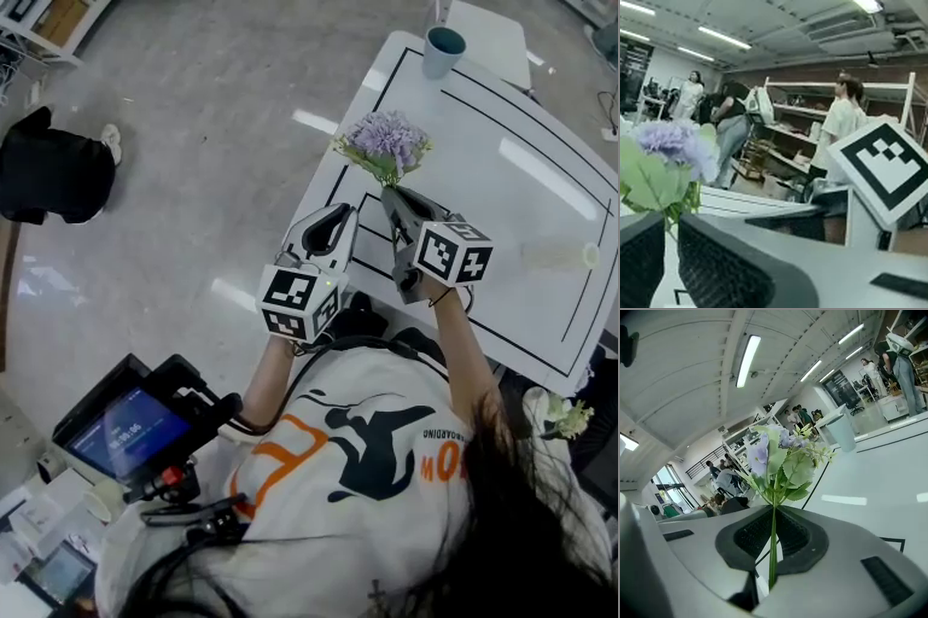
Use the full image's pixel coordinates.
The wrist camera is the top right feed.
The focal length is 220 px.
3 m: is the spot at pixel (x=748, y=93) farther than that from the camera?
no

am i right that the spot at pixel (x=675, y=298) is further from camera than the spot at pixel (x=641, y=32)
no

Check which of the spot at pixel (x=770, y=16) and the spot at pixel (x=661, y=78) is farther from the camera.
the spot at pixel (x=661, y=78)

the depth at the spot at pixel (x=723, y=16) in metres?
approximately 3.86 m

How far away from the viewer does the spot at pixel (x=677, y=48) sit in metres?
approximately 4.10 m

